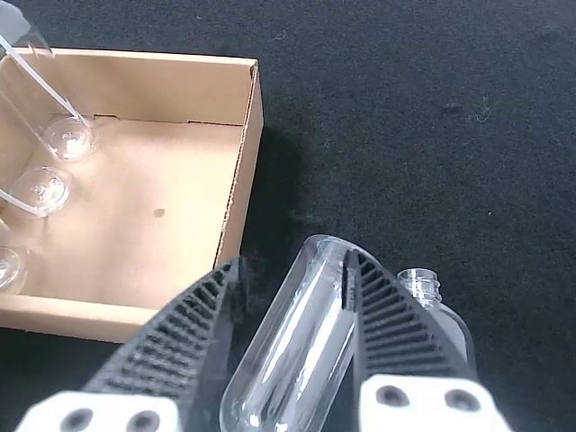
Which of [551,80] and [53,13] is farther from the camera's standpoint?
[53,13]

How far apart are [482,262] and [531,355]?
0.049 m

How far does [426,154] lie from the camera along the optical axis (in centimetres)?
25.3

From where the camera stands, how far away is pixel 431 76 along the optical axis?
0.285 metres

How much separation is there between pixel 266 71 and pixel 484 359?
0.226 metres

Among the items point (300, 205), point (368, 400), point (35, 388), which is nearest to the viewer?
point (368, 400)

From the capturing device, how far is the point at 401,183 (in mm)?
243

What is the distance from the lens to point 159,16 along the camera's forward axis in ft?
1.081

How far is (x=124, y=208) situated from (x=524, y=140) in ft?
0.804

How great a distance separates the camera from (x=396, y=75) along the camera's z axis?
287 mm

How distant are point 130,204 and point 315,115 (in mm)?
131

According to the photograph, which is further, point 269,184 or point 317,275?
point 269,184

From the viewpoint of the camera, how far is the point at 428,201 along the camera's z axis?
0.236 meters

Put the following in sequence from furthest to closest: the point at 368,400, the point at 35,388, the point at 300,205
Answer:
1. the point at 300,205
2. the point at 35,388
3. the point at 368,400

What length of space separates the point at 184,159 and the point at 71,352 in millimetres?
121

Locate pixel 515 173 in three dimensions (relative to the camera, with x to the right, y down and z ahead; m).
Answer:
(0.137, -0.023, 0.242)

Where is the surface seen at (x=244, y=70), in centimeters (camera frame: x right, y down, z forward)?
(-2.1, -7.8, 22.5)

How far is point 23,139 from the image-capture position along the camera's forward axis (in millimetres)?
251

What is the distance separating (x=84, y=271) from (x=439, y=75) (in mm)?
258

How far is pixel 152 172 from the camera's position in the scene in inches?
9.82

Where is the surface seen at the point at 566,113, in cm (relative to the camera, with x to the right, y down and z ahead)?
(18.2, -6.3, 26.2)

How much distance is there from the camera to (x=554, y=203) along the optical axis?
23.1 centimetres

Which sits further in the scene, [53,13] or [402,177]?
[53,13]
